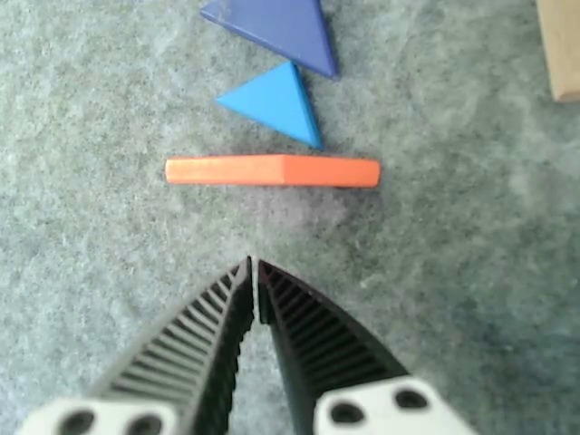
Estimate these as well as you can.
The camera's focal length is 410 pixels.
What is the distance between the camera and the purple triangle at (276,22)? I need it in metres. 0.166 m
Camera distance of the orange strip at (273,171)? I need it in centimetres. 13.7 cm
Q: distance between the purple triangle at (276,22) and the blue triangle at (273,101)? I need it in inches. 1.3 in
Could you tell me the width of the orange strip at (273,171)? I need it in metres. 0.010 m
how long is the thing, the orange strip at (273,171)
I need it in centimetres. 8.4 cm
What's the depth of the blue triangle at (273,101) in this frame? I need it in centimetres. 16.6 cm
